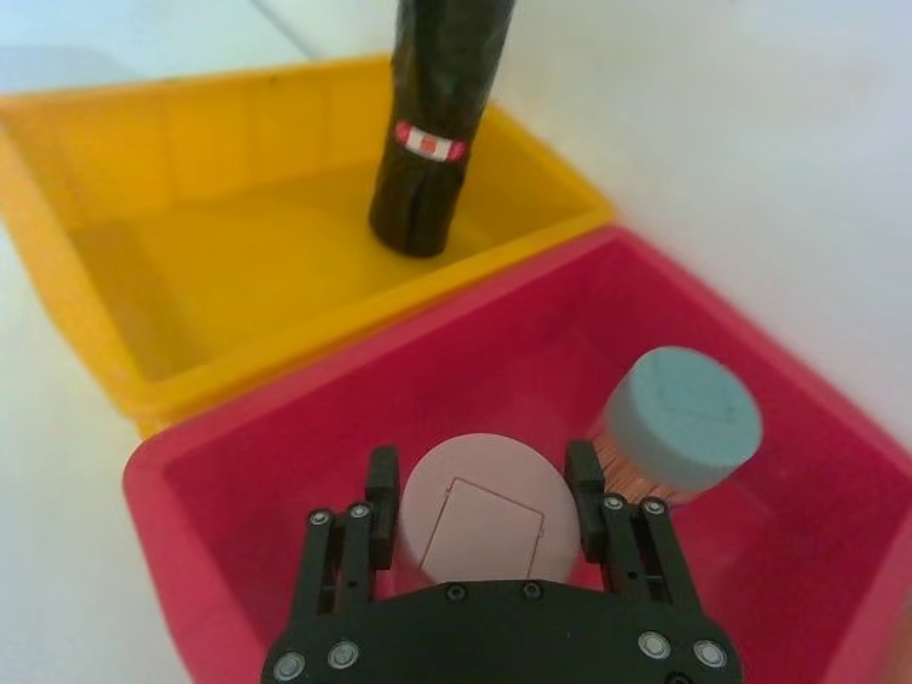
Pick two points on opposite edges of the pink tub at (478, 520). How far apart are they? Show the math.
Actual span ≈ 4.8 cm
Edge pixels: (399, 508), (574, 508)
Apparent span = 574 − 399 = 175 px
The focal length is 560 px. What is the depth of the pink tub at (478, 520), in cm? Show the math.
Depth = focal length × actual span ÷ apparent span = 560 × 4.8 ÷ 175 = 15.4 cm
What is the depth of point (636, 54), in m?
0.256
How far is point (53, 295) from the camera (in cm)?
17.9
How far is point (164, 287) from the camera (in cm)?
26.6
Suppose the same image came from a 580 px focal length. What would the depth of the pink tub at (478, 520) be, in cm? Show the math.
Depth = focal length × actual span ÷ apparent span = 580 × 4.8 ÷ 175 = 15.9 cm
